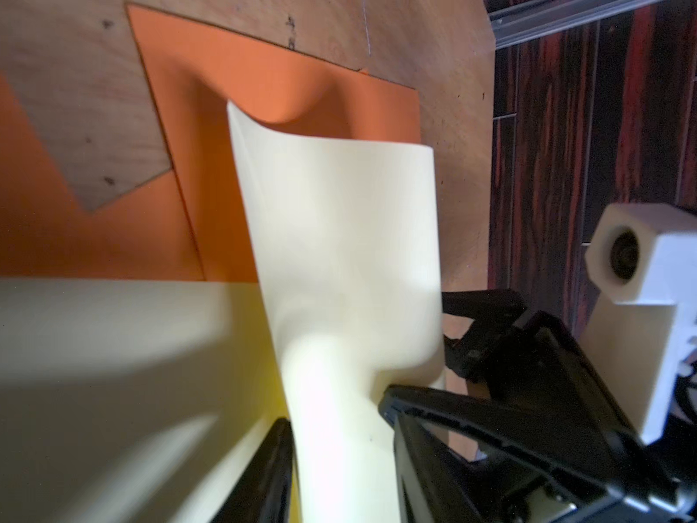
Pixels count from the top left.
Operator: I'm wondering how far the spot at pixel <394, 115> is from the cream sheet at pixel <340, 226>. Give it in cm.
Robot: 11.3
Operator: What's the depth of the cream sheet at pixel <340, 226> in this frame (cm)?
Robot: 10.3
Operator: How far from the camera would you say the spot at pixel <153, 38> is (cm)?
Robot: 6.8
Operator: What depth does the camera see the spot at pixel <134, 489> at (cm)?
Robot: 7.0
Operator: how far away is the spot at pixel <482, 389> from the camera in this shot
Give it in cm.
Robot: 18.5
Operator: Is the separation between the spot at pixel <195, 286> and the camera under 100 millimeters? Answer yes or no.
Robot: Yes
